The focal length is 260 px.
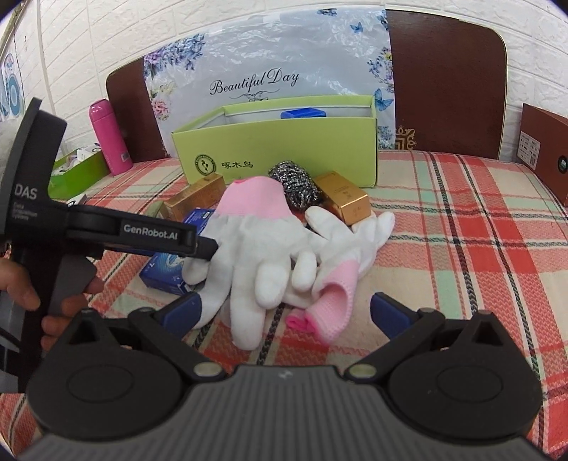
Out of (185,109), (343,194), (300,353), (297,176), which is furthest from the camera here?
(185,109)

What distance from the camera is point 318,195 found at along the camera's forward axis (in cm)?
28.5

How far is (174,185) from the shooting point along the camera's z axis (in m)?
0.40

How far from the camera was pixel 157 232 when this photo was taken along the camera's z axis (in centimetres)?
14.5

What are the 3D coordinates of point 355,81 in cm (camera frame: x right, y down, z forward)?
(11.5, -23.8, 36.6)

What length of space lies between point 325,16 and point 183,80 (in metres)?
0.29

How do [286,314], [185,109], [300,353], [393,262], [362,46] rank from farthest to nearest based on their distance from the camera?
1. [185,109]
2. [362,46]
3. [393,262]
4. [286,314]
5. [300,353]

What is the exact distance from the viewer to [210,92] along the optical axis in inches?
17.34

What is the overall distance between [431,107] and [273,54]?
0.908 feet

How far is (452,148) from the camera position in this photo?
1.235 ft

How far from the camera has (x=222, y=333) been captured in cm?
18.0

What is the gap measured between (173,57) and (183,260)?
1.420 feet

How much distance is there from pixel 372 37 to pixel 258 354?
0.44 m

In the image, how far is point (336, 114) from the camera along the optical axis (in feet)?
1.32

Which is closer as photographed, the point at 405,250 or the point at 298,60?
the point at 405,250

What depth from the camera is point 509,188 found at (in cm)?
26.3

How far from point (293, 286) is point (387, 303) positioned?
0.258 ft

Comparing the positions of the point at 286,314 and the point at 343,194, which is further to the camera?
the point at 343,194

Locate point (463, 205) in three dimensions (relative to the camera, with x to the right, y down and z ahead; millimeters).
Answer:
(210, -28, 259)

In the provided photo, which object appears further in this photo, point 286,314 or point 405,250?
point 405,250

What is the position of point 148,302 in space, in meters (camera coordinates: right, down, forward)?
(-0.124, 0.067, 0.212)

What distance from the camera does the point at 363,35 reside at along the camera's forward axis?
316 millimetres

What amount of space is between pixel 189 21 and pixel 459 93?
515 millimetres
